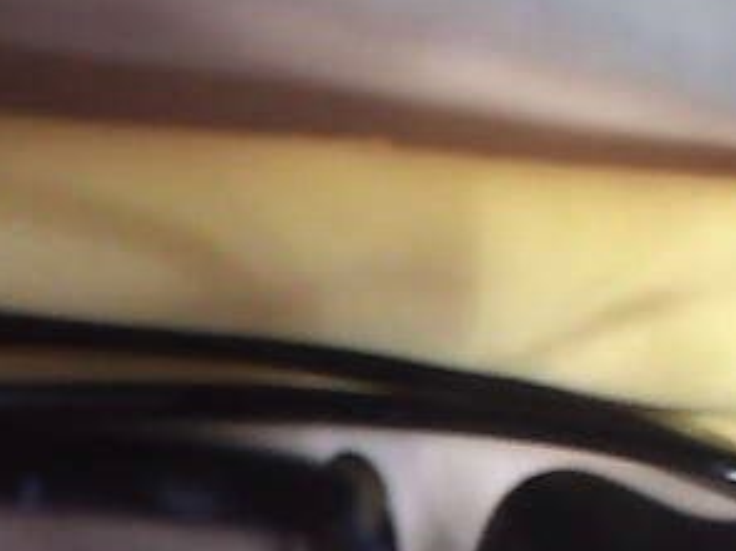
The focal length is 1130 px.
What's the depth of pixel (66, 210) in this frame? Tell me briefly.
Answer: Seen from the camera, pixel (66, 210) lies at a depth of 9.9 cm.
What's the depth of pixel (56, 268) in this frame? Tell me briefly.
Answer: Seen from the camera, pixel (56, 268) lies at a depth of 9.9 cm.
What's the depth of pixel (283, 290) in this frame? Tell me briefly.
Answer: Seen from the camera, pixel (283, 290) lies at a depth of 10.8 cm.
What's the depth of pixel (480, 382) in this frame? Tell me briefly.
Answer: Seen from the camera, pixel (480, 382) lies at a depth of 11.9 cm.
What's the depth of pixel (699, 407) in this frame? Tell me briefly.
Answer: Seen from the camera, pixel (699, 407) lies at a depth of 13.4 cm.
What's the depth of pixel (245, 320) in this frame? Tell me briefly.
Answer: Seen from the camera, pixel (245, 320) lies at a depth of 10.7 cm.
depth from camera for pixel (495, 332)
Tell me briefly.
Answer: Seen from the camera, pixel (495, 332) lies at a depth of 11.9 cm.
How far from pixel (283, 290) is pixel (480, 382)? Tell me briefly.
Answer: Measured in 3D, the distance from pixel (480, 382) to pixel (283, 290) is 2.5 cm.
